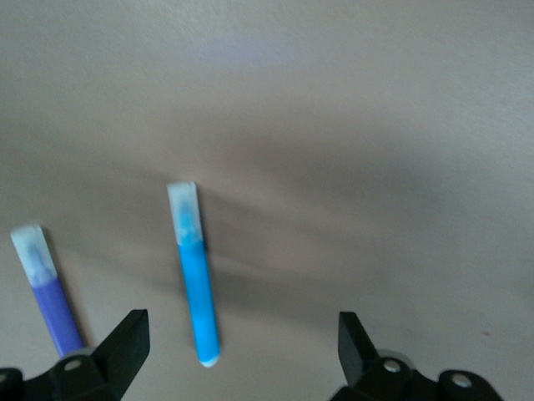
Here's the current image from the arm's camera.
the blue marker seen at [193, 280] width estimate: 0.6 inches
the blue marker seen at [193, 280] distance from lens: 7.9 inches
